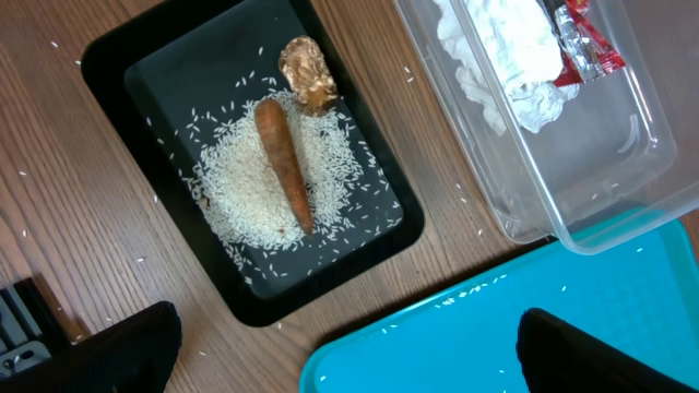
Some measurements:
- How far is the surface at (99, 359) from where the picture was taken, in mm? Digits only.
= 66
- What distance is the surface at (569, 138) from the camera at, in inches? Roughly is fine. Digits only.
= 14
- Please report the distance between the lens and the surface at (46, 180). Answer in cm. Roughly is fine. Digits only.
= 32
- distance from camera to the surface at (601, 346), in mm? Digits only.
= 71
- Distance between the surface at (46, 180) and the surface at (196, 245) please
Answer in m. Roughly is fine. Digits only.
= 0.15
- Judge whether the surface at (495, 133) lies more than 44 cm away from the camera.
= no
